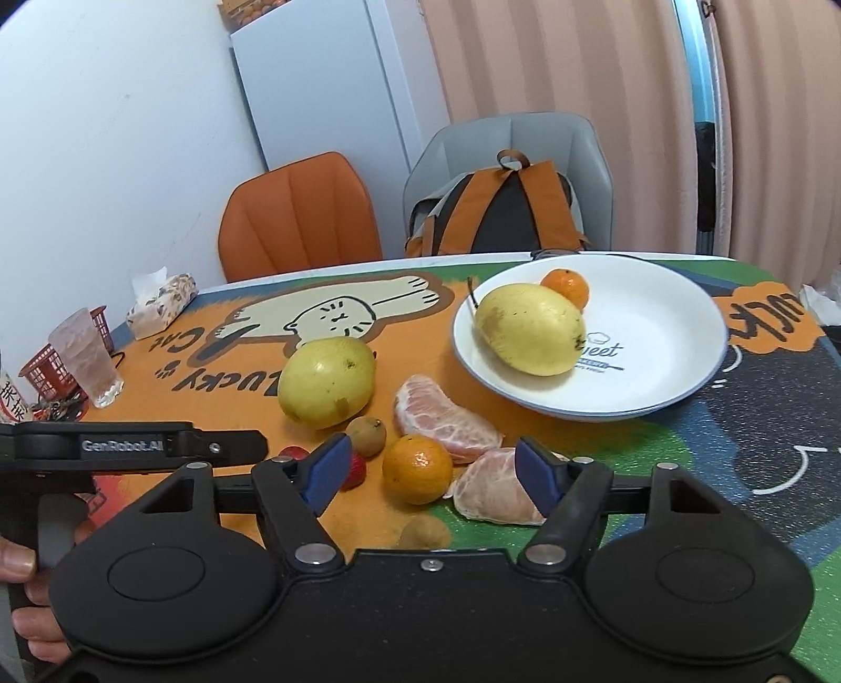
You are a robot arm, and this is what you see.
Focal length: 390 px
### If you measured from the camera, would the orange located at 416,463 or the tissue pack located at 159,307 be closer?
the orange

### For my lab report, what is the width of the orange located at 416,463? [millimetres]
39 millimetres

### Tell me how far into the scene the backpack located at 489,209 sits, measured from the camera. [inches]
27.5 inches

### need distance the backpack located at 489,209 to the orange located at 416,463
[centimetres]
60.1 centimetres

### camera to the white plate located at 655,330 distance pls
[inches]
11.0 inches

